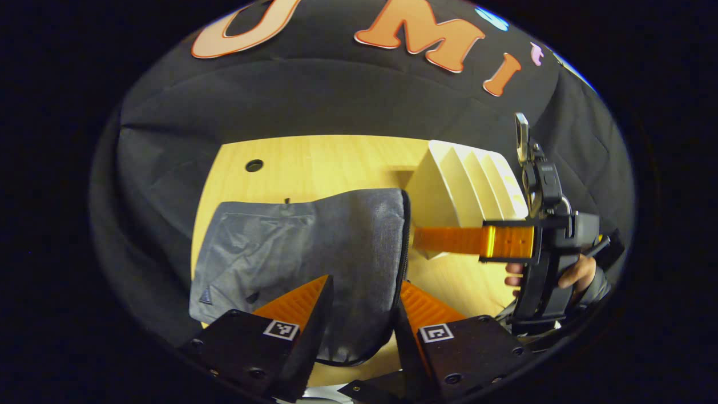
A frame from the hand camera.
The camera depth at the surface at (446, 177) is 15.9 in.
Seen from the camera, the surface at (258, 248) lies at a depth of 10.8 in.
By my estimate, the surface at (318, 283) is 4.7 in from the camera.
The distance between the camera and the surface at (343, 77) comes out to 14.5 in.
